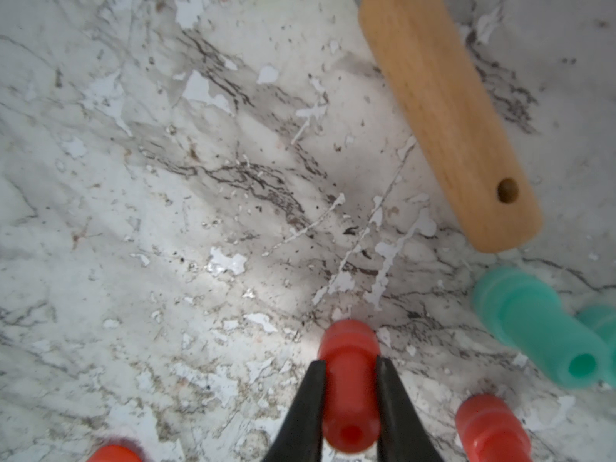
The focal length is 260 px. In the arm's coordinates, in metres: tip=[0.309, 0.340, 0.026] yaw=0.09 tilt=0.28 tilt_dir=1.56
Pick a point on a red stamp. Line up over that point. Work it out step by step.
Red stamp: at (348, 404)
Going straight down, the gripper lands at: (345, 377)
Gap right in the picture ≈ 0.000 m
Gap up in the picture ≈ 0.007 m (measured parallel to the ground, though from here the point appears below the landing spot)
Picture right, in the arm's axes = (cos(yaw), sin(yaw)) = (cos(0.09), sin(0.09)) = (0.996, 0.090)
Picture up, in the arm's axes = (-sin(yaw), cos(yaw)) = (-0.090, 0.996)
Move = gap right * picture right + gap up * picture up = 0.000 * (0.996, 0.090) + 0.007 * (-0.090, 0.996) = (-0.001, 0.007) m
Target = tip + move = (0.309, 0.340) + (-0.001, 0.007) = (0.308, 0.347) m
Distance to move = sqrt((-0.001)^2 + 0.007^2) = 0.007 m
Lined up before moving (within 0.02 m)? 0.007 < 0.02, so yes
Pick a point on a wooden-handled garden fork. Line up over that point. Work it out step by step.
Wooden-handled garden fork: at (452, 119)
Going straight down, the gripper lands at: (345, 377)
Gap right in the picture ≈ 0.029 m
Gap up in the picture ≈ 0.082 m
Picture right, in the arm's axes = (cos(yaw), sin(yaw)) = (cos(0.09), sin(0.09)) = (0.996, 0.090)
Picture up, in the arm's axes = (-sin(yaw), cos(yaw)) = (-0.090, 0.996)
Move = gap right * picture right + gap up * picture up = 0.029 * (0.996, 0.090) + 0.082 * (-0.090, 0.996) = (0.022, 0.084) m
Target = tip + move = (0.309, 0.340) + (0.022, 0.084) = (0.331, 0.424) m
Distance to move = sqrt(0.022^2 + 0.084^2) = 0.087 m
Lined up before moving (within 0.02 m)? 0.087 >= 0.02, so no
